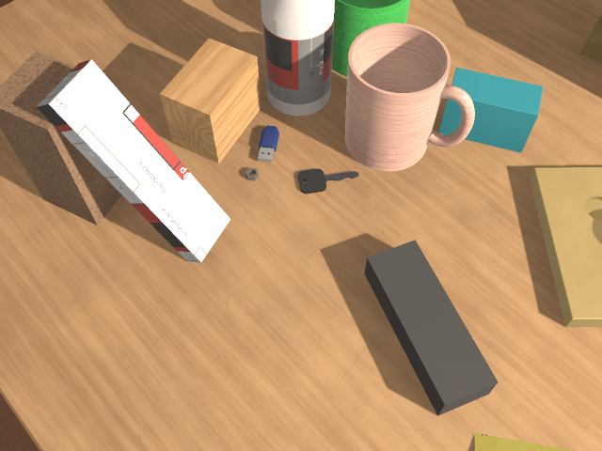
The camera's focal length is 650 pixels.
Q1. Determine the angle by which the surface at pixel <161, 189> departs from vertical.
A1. Around 35 deg.

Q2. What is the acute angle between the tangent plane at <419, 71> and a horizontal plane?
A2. Around 89 deg.

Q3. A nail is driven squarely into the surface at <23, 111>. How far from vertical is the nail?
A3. Around 0 deg.

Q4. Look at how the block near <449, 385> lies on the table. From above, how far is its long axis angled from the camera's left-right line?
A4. Around 68 deg.

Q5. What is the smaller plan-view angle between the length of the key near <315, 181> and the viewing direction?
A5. Around 81 deg.

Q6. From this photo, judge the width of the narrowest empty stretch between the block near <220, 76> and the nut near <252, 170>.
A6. Around 1 in.

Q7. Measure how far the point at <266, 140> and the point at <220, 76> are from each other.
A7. Around 3 in.

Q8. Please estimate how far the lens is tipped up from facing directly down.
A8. Around 32 deg.

